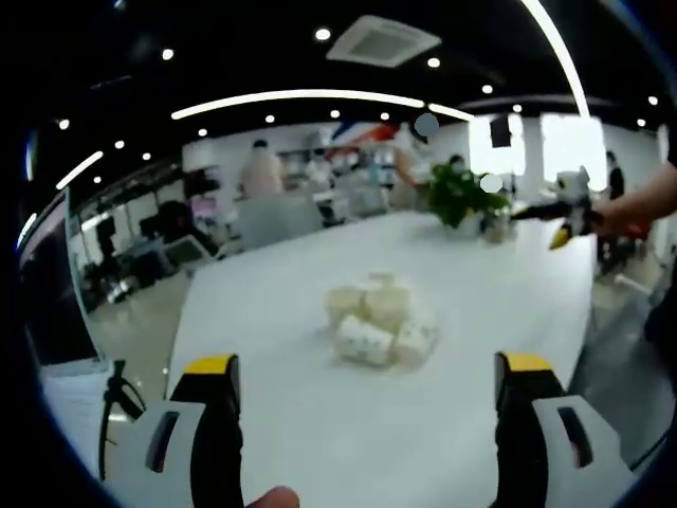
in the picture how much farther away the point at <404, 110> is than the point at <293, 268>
about 14.5 feet

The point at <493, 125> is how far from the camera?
about 5.7 feet

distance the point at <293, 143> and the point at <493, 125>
about 13.9 feet

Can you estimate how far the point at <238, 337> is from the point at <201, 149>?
about 16.8 feet

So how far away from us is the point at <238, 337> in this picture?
about 1.4 feet

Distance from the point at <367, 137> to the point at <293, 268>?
about 17.8 feet

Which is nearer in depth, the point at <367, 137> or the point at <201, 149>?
the point at <201, 149>

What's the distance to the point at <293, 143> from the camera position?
about 14.8 feet

